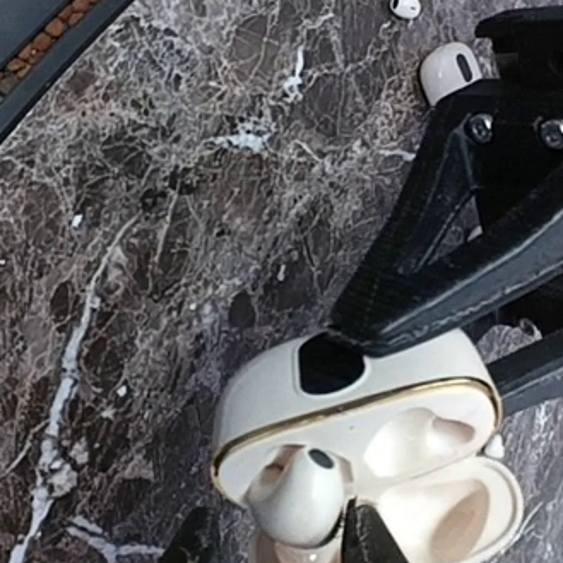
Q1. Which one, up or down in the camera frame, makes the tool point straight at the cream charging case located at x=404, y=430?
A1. Up.

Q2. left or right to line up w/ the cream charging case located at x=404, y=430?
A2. Right.

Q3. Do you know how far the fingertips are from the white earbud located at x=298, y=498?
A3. 0.8 centimetres.

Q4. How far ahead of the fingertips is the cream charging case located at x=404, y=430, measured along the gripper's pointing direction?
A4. 1.1 centimetres.

